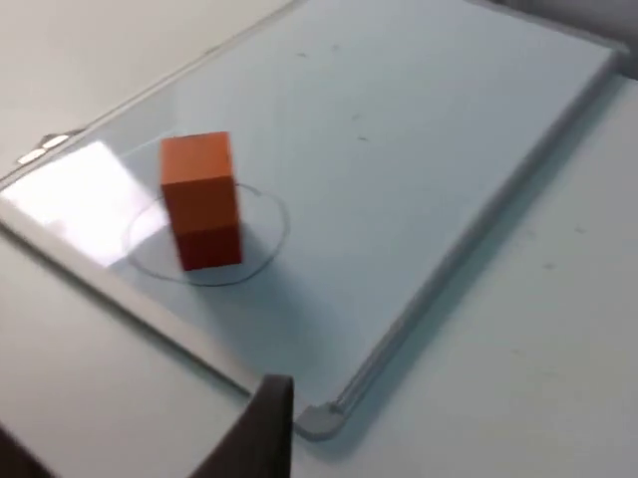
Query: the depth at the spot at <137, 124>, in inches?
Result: 24.5
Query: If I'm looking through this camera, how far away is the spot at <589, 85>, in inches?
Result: 25.9
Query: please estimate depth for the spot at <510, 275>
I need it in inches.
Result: 19.5
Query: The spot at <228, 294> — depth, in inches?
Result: 18.8
